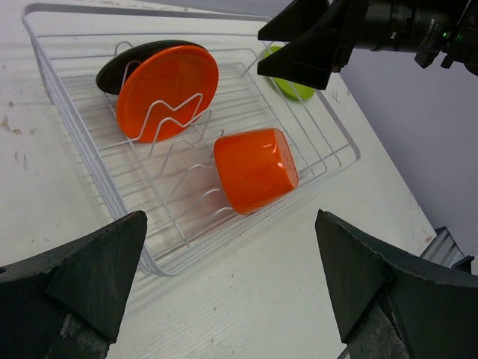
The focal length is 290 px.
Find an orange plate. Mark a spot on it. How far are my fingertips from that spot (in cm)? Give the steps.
Where the fingertips would meet: pixel (227, 230), depth ≈ 14.8 cm
Orange plate: pixel (180, 72), depth ≈ 35.8 cm
Forward = object depth − fingertip depth = 35.8 − 14.8 = 21.0 cm
Right of the fingertips ≈ -7.0 cm
Down from the fingertips ≈ -15.9 cm
Distance = √(forward² + right² + down²) = √(21.0² + (-7.0)² + (-15.9)²) = 27.3 cm
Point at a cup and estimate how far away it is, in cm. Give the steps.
Position in the image: (255, 161)
Opposite edges: (244, 133), (268, 204)
Size in the image = √((268 − 244)² + (204 − 133)²) = 75 px
Physical size ≈ 9.5 cm
Depth = focal length × physical size / size in the image = 290 × 9.5 / 75 = 36.7 cm
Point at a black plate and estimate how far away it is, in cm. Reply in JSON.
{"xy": [110, 75], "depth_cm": 34.2}
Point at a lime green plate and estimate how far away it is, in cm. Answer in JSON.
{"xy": [306, 93], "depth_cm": 69.1}
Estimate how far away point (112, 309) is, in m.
0.113
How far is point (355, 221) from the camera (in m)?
0.607
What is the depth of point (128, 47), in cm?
47.4
